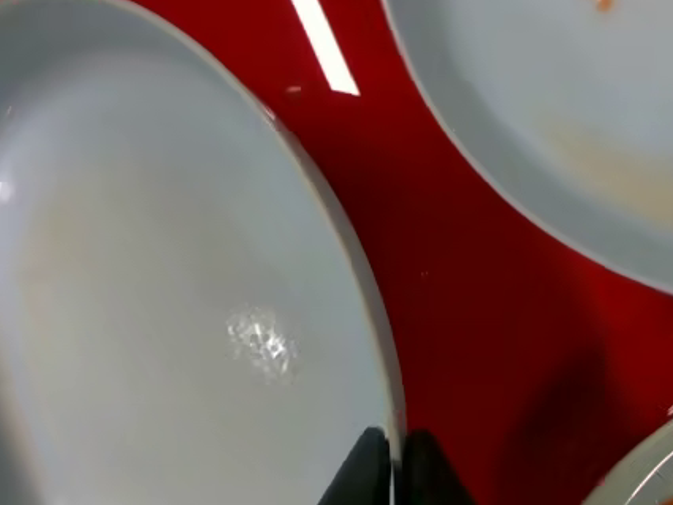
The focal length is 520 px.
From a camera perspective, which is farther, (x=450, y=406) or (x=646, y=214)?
(x=450, y=406)

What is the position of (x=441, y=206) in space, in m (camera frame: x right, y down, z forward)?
(0.029, -0.013, 0.141)

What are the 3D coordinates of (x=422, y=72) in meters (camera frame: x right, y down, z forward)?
(0.021, -0.045, 0.127)

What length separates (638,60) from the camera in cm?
11.4

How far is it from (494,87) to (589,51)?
2.4cm

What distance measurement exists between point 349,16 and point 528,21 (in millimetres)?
50

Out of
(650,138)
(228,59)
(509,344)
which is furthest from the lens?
(228,59)

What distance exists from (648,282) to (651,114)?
0.040 m

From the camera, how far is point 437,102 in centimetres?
12.6

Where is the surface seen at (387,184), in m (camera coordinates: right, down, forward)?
(0.015, -0.019, 0.147)

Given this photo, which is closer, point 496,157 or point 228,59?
point 496,157

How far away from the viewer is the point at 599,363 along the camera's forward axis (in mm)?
127

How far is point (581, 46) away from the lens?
0.392ft

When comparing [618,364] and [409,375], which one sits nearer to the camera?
[618,364]

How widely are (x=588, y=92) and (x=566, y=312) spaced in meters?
0.056

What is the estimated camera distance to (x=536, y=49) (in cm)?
12.4

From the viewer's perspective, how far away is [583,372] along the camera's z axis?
12.9 cm

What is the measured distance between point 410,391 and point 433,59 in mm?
93

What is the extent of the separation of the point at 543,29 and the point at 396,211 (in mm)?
60

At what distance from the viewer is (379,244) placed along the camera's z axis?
5.90 inches

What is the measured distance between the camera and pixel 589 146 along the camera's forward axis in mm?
121

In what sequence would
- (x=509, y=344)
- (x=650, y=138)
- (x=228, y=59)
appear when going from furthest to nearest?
(x=228, y=59)
(x=509, y=344)
(x=650, y=138)

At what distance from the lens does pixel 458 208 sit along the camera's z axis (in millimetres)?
139
